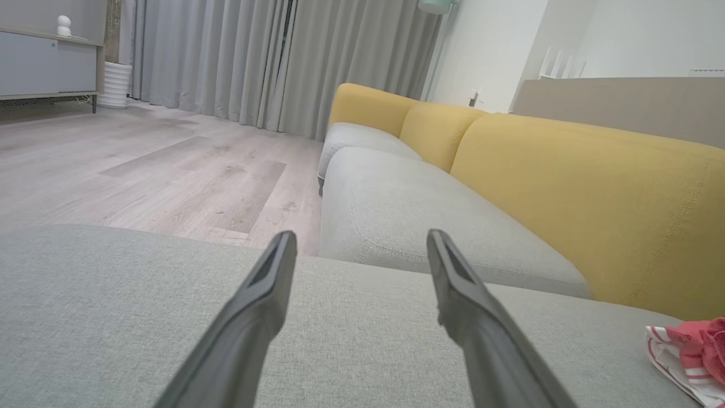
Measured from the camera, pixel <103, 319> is twenty-four centimetres away.
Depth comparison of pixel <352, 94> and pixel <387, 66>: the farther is pixel <387, 66>.
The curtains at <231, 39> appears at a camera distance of three hundred twenty-seven centimetres.
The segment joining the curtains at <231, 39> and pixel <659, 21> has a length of three hundred thirty-one centimetres.
